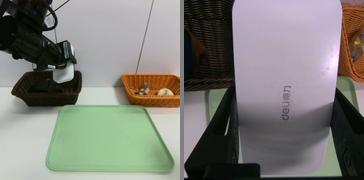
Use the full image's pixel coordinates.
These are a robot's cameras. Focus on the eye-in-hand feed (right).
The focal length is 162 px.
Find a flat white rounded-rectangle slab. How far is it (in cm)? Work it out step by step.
Location: (285, 62)
Edge pixels: (235, 87), (335, 87)
Apparent size = 335 - 235 = 100 px
True size ≈ 6.5 cm
Distance = focal length · true size / apparent size = 162 · 6.5 / 100 = 10.5 cm
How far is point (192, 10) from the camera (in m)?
0.323
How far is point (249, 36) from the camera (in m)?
0.093
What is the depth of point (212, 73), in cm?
33.6
